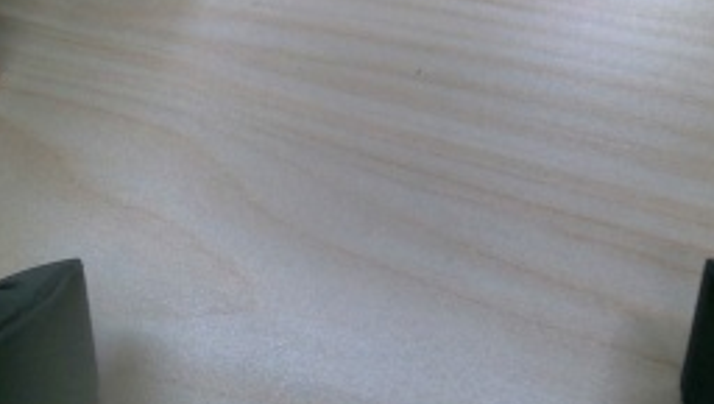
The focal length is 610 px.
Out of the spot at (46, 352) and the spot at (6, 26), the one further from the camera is the spot at (6, 26).
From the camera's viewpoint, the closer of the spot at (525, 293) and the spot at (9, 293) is the spot at (9, 293).
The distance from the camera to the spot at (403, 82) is 0.128 m.
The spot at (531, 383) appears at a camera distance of 0.097 m.
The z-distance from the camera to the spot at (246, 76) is 0.127 m.
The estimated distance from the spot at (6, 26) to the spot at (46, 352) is 0.093 m.
